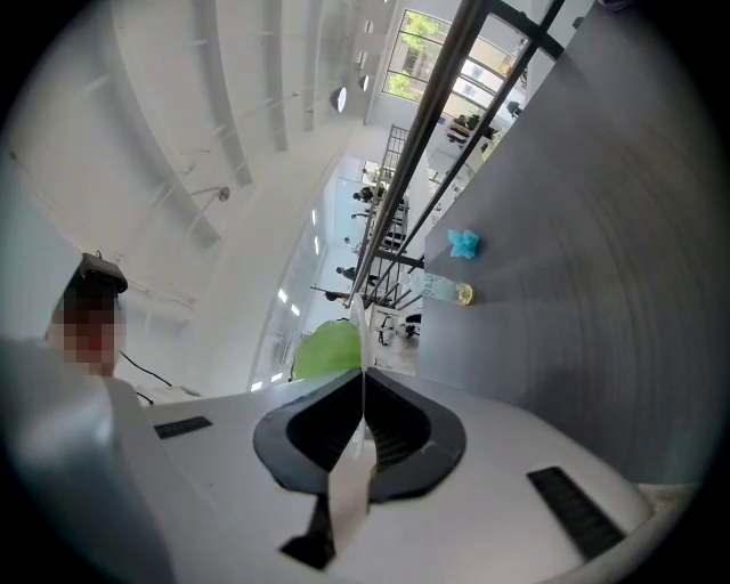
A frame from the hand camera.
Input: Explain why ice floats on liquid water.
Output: Ice floats because it is less dense than liquid water.
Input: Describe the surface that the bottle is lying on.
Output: The bottle is on a smooth, plain grey surface.
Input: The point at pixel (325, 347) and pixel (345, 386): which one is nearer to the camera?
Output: Pixel (345, 386)
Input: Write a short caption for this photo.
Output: Gripper's fisheye view of a bright indoor space
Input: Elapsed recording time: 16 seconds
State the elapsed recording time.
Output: The elapsed recording time is 16 seconds.
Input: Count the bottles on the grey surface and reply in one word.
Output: One
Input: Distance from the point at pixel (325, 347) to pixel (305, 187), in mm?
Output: Roughly 3819 mm
